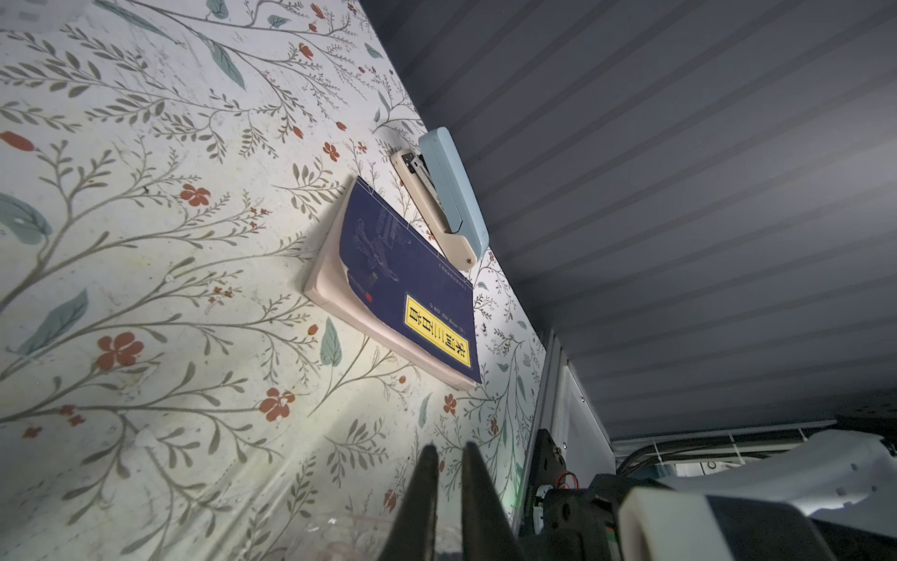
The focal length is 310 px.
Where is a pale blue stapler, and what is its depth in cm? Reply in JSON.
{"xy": [431, 172], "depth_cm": 34.9}
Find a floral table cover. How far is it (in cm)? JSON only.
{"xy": [203, 415], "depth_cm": 15.8}
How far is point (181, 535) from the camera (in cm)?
13.8
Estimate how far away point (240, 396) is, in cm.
17.3
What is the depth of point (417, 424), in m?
0.265
